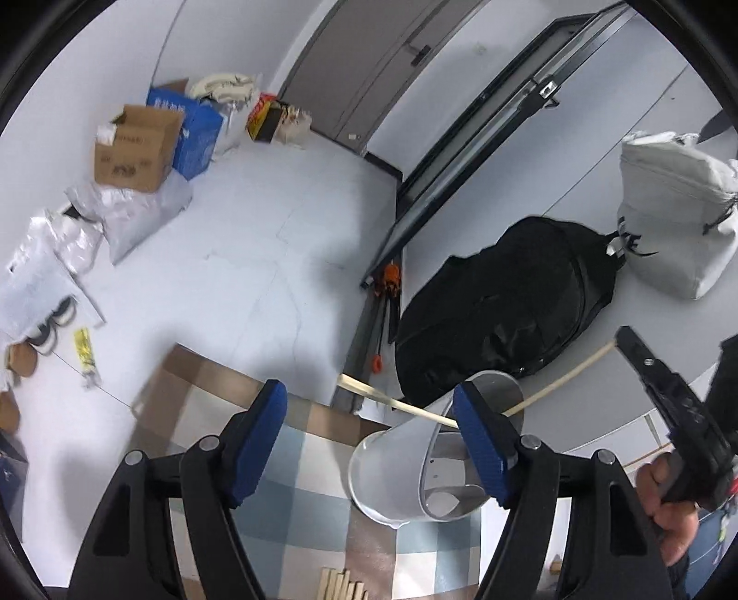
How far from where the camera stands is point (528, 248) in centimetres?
40.6

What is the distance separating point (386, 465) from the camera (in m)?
0.216

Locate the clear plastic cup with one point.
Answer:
[415,466]

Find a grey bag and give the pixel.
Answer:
(678, 207)

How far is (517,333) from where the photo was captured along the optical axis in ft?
1.240

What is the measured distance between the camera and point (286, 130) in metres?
1.443

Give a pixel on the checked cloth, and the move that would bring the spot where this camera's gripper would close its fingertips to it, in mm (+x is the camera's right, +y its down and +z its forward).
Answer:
[300, 503], offset (-64, 142, 90)

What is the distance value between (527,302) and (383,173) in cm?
207.1

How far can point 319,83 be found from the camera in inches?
64.51

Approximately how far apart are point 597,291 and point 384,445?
0.369m

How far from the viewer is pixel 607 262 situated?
330 millimetres

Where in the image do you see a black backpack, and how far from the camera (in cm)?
(502, 314), 40.0 cm

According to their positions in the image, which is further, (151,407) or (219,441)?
(151,407)

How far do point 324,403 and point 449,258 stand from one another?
510 mm

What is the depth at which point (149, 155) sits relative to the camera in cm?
53.4

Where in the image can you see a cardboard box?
(134, 147)

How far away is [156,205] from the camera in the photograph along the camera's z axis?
0.657 meters

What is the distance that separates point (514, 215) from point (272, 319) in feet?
2.559

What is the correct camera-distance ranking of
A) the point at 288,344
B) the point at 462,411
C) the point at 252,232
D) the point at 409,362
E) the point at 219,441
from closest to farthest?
the point at 219,441 < the point at 462,411 < the point at 409,362 < the point at 288,344 < the point at 252,232

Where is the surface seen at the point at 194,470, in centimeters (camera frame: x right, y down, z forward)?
(-4.7, 4.1, 5.7)

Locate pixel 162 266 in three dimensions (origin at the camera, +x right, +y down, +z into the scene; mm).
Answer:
(-623, -148, 688)
